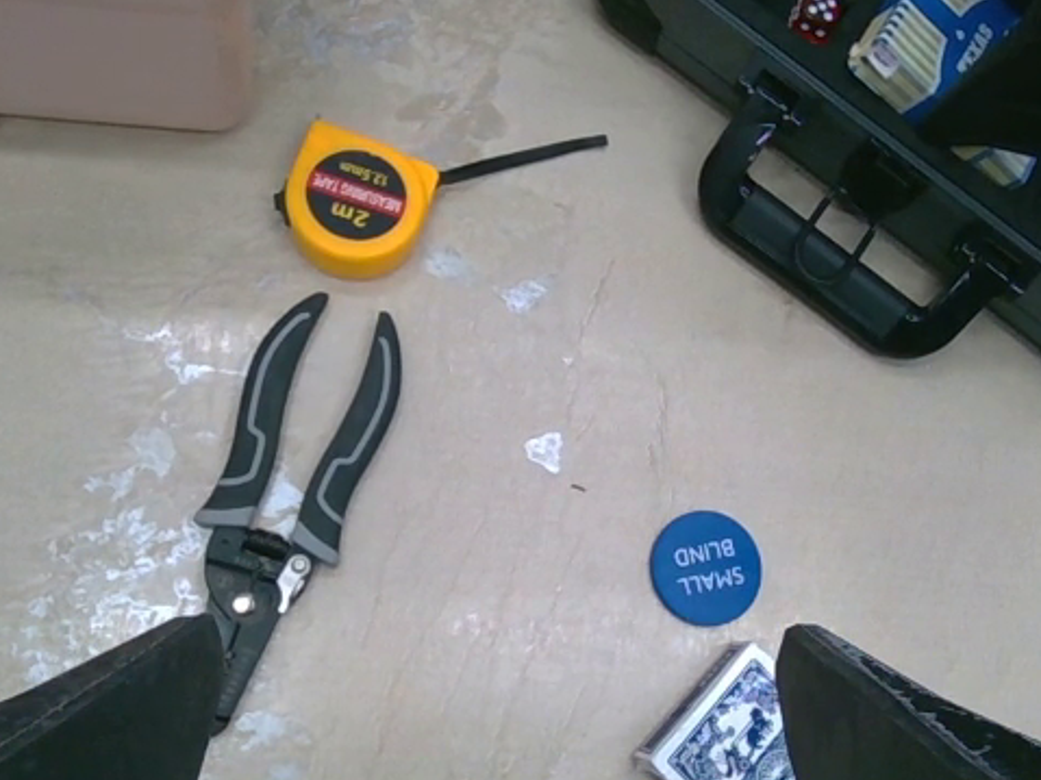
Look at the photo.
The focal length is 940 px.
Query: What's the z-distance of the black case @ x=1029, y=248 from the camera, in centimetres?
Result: The depth is 40.4 centimetres.
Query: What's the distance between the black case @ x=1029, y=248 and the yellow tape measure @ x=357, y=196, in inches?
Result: Straight line: 11.3 inches.
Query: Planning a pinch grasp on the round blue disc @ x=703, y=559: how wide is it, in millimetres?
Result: It measures about 48 millimetres.
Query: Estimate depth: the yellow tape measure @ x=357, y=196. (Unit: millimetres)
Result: The camera is 381 millimetres from the yellow tape measure @ x=357, y=196.
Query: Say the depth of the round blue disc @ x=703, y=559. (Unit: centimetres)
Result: Maybe 39.7 centimetres.
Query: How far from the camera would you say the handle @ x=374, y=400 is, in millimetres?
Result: I'd estimate 374 millimetres.
